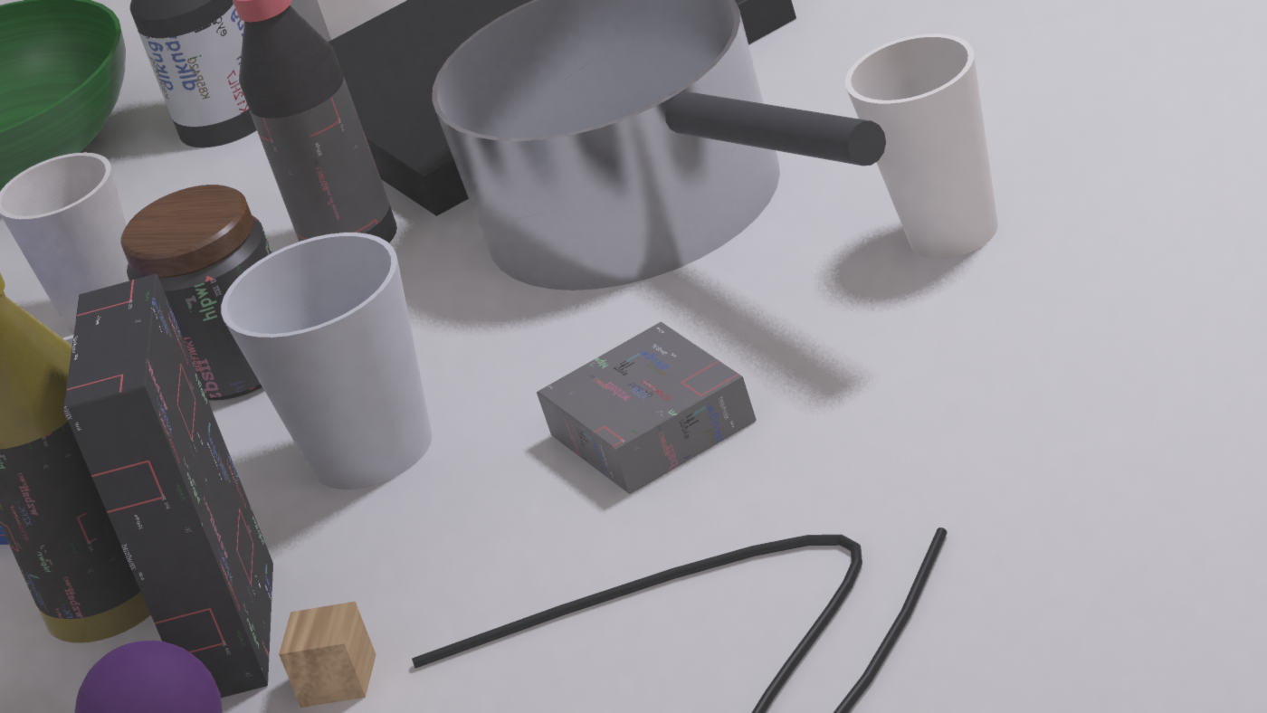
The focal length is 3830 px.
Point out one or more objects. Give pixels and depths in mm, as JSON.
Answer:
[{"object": "cup", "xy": [930, 140], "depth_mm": 1900}, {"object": "box", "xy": [170, 482], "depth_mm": 1731}]

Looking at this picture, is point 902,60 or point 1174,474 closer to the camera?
point 1174,474

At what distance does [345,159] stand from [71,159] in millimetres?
160

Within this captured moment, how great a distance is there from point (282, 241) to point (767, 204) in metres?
0.29

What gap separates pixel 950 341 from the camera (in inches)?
74.03

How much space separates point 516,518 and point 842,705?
258mm

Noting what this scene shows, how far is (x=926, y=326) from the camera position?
6.227ft

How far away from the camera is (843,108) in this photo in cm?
210.5

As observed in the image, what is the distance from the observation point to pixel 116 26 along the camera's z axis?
7.552 feet

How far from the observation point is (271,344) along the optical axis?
73.19 inches

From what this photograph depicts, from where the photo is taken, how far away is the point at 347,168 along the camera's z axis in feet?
6.84

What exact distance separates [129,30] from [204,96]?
0.681 feet

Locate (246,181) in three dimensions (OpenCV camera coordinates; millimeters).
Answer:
(-225, -102, 2226)

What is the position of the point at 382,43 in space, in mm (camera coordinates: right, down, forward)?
(-148, -185, 2264)

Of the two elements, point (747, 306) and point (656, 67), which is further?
point (656, 67)

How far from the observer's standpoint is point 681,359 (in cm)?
188.0

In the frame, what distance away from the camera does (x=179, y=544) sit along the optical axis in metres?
1.75

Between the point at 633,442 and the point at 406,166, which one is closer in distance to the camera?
the point at 633,442
